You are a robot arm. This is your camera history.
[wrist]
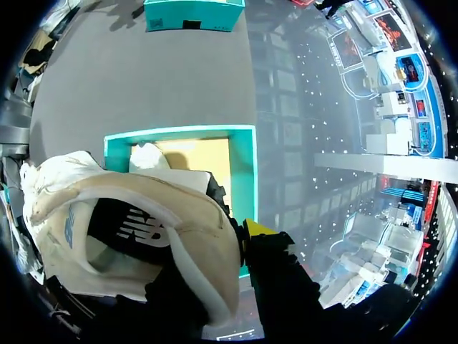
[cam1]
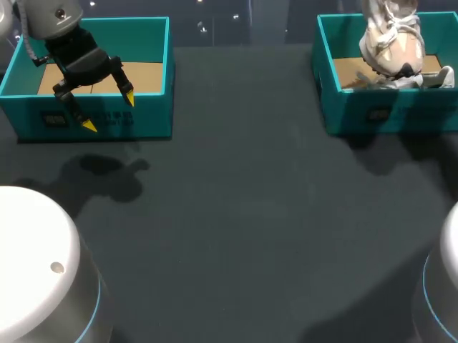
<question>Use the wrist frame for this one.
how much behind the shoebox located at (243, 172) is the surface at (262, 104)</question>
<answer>~105 millimeters.</answer>
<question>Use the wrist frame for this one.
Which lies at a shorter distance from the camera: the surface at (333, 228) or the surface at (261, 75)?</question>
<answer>The surface at (261, 75).</answer>
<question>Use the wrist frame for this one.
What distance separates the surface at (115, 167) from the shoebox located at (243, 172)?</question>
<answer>~283 millimeters.</answer>
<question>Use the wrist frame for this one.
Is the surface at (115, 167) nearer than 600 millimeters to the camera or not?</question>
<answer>Yep.</answer>
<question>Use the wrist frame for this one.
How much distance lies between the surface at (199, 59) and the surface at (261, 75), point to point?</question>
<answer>~207 millimeters.</answer>
